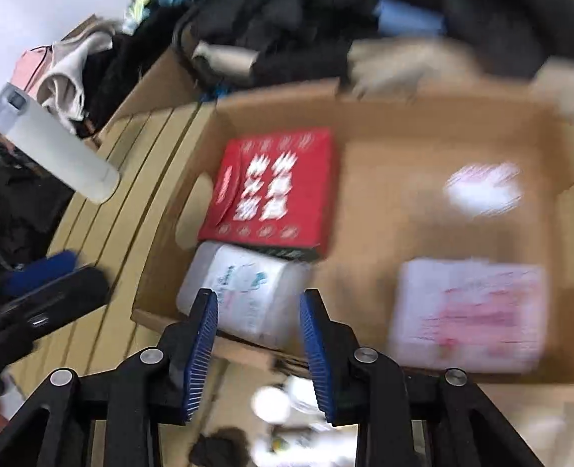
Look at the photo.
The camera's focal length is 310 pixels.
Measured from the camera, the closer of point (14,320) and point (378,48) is point (14,320).
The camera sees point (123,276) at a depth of 32 cm.
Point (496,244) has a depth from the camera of 20 cm.
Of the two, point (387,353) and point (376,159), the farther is point (376,159).
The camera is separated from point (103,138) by 50 cm.
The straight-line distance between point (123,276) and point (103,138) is 34 cm.
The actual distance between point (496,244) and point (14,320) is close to 29 cm.
